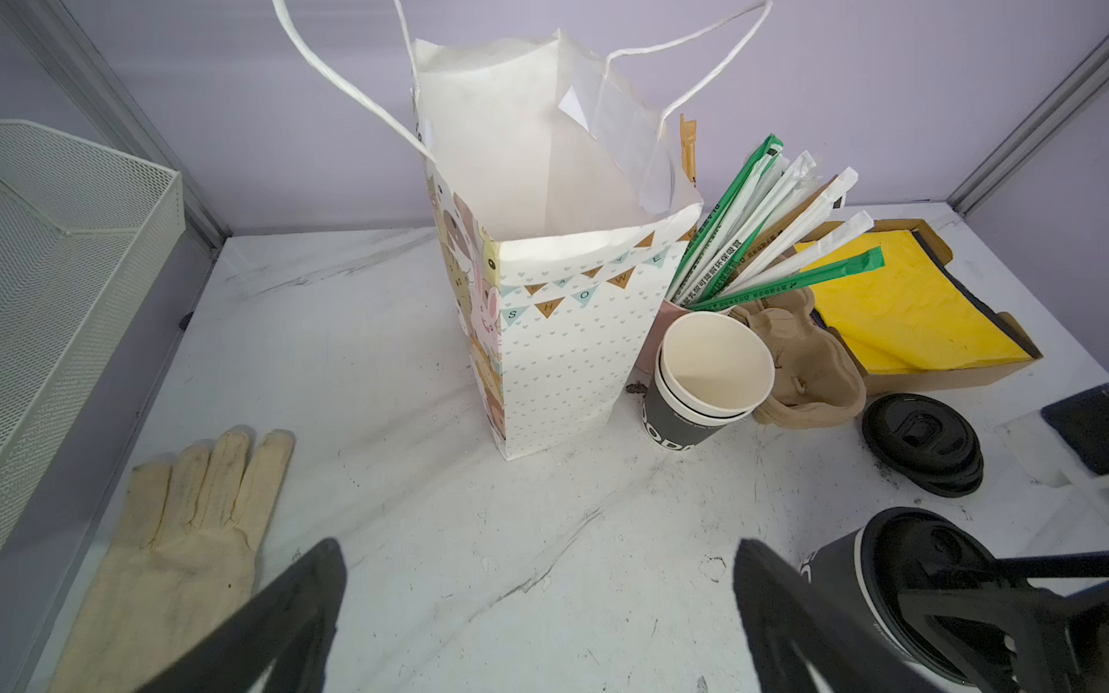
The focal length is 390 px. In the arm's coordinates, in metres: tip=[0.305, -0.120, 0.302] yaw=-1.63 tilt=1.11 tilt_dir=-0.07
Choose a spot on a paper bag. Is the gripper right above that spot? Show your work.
Paper bag: pixel (570, 360)
Going straight down, the gripper lands at: (531, 627)
Offset right in the image ≈ 0.026 m
Offset up in the image ≈ 0.141 m
Image right, in the arm's axes = (cos(yaw), sin(yaw)) = (cos(-1.63), sin(-1.63)) = (-0.059, -0.998)
Image up, in the arm's axes = (-sin(yaw), cos(yaw)) = (0.998, -0.059)
Move = offset right × image right + offset up × image up = 0.026 × (-0.059, -0.998) + 0.141 × (0.998, -0.059) = (0.139, -0.034) m
Goal = tip + move = (0.305, -0.120) + (0.139, -0.034) = (0.444, -0.154) m
Length of the move = √(0.139² + (-0.034)²) = 0.143 m
Lined up (within 0.02 m)? 0.143 ≥ 0.02, so no
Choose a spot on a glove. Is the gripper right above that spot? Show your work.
Glove: pixel (186, 540)
Going straight down, the gripper lands at: (531, 627)
Offset right in the image ≈ -0.304 m
Offset up in the image ≈ 0.061 m
Image right, in the arm's axes = (cos(yaw), sin(yaw)) = (cos(-1.63), sin(-1.63)) = (-0.059, -0.998)
Image up, in the arm's axes = (-sin(yaw), cos(yaw)) = (0.998, -0.059)
Move = offset right × image right + offset up × image up = -0.304 × (-0.059, -0.998) + 0.061 × (0.998, -0.059) = (0.079, 0.300) m
Goal = tip + move = (0.305, -0.120) + (0.079, 0.300) = (0.384, 0.180) m
Length of the move = √(0.079² + 0.300²) = 0.310 m
Lined up (within 0.02 m)? 0.310 ≥ 0.02, so no
